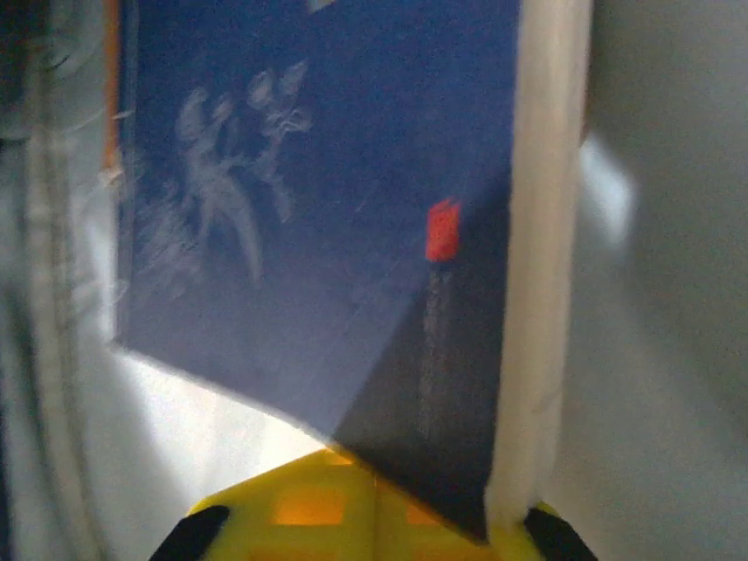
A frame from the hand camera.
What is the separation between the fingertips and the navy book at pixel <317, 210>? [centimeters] The fingertips are 5.1 cm from the navy book at pixel <317, 210>.
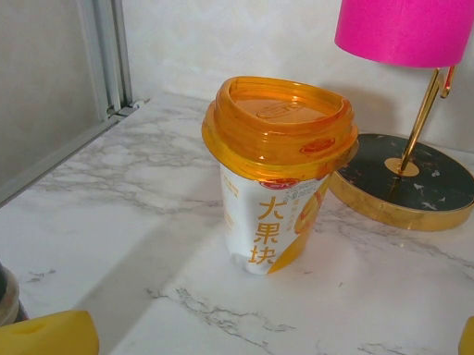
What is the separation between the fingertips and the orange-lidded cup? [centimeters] The fingertips are 10.6 cm from the orange-lidded cup.
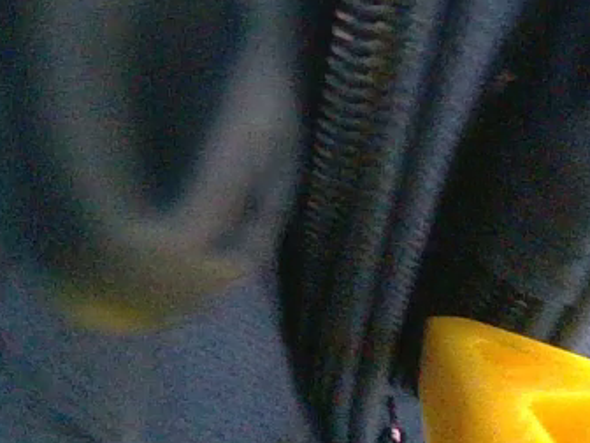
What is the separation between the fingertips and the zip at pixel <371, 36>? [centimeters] The fingertips are 4.8 cm from the zip at pixel <371, 36>.
